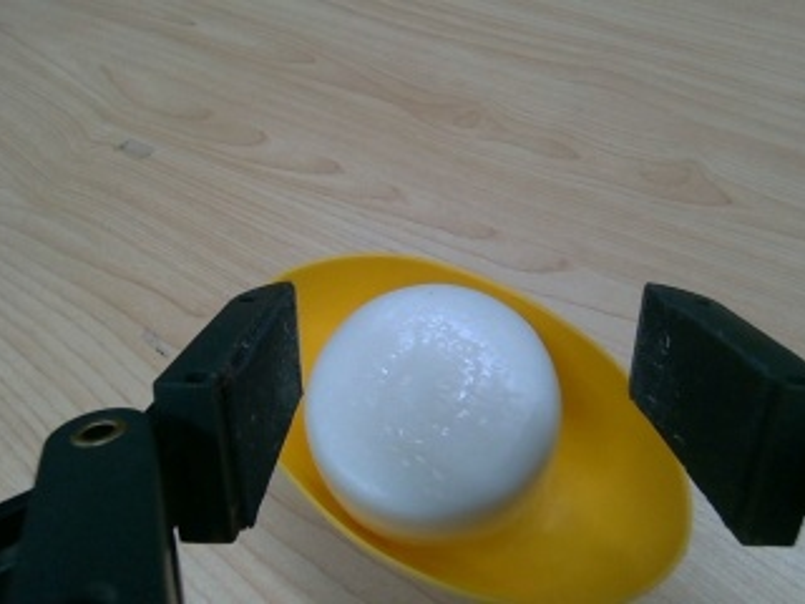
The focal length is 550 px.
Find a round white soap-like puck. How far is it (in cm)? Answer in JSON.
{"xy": [431, 408], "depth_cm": 13.0}
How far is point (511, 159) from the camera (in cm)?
25.7
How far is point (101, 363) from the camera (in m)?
0.222
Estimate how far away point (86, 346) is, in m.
0.228
